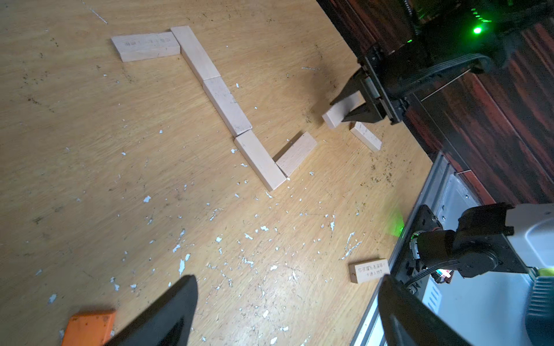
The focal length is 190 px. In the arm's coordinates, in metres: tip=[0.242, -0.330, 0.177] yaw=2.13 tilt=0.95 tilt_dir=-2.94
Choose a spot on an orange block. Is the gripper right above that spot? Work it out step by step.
Orange block: pixel (89, 327)
Going straight down, the gripper lands at: (222, 271)
Error right in the image ≈ -0.108 m
Error up in the image ≈ -0.037 m
Image right, in the arm's axes = (cos(yaw), sin(yaw)) = (cos(2.13), sin(2.13)) = (-0.531, 0.848)
Image up, in the arm's axes = (-sin(yaw), cos(yaw)) = (-0.848, -0.531)
Move = error right × image right + error up × image up = -0.108 × (-0.531, 0.848) + (-0.037) × (-0.848, -0.531) = (0.089, -0.072) m
Goal = tip + move = (0.242, -0.330) + (0.089, -0.072) = (0.331, -0.402) m
Distance to move = √(0.089² + (-0.072)²) = 0.114 m
Lined up (within 0.02 m)? 0.114 ≥ 0.02, so no
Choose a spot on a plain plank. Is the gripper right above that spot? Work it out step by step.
Plain plank: pixel (289, 161)
Going straight down, the gripper lands at: (222, 271)
Error right in the image ≈ 0.083 m
Error up in the image ≈ 0.146 m
Image right, in the arm's axes = (cos(yaw), sin(yaw)) = (cos(2.13), sin(2.13)) = (-0.531, 0.848)
Image up, in the arm's axes = (-sin(yaw), cos(yaw)) = (-0.848, -0.531)
Move = error right × image right + error up × image up = 0.083 × (-0.531, 0.848) + 0.146 × (-0.848, -0.531) = (-0.168, -0.007) m
Goal = tip + move = (0.242, -0.330) + (-0.168, -0.007) = (0.074, -0.337) m
Distance to move = √((-0.168)² + (-0.007)²) = 0.168 m
Lined up (within 0.02 m)? 0.168 ≥ 0.02, so no
